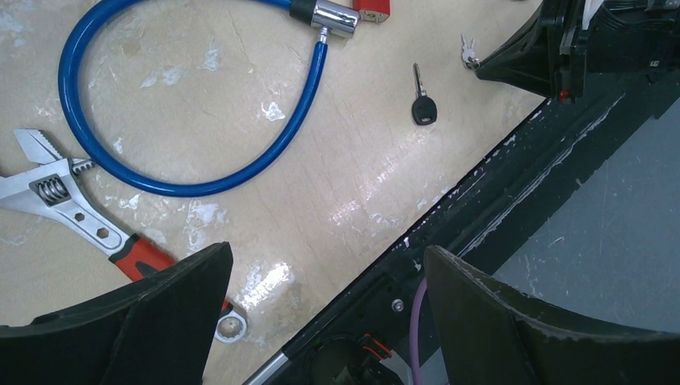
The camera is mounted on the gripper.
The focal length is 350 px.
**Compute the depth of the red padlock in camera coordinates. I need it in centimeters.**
Around 32.2 cm.

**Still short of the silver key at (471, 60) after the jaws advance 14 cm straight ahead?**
yes

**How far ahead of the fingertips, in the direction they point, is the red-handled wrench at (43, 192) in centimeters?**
9.7 cm forward.

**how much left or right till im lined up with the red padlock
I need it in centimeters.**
3.8 cm right, approximately.

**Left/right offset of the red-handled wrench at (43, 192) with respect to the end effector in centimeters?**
Roughly 22.5 cm left for the red-handled wrench at (43, 192).

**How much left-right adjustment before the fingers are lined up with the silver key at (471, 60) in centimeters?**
It comes to 14.4 cm right.

